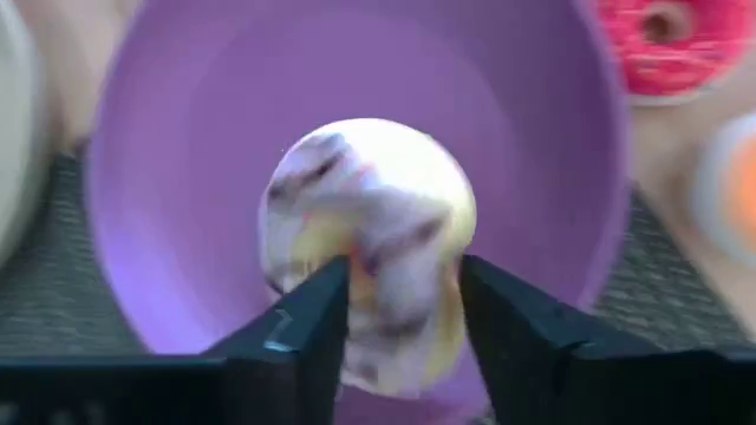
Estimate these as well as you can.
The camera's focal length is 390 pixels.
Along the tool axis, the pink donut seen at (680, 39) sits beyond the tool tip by 4 centimeters.
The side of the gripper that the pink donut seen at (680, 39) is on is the right.
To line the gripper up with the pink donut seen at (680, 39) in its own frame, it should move 9 centimeters to the right and 6 centimeters up.
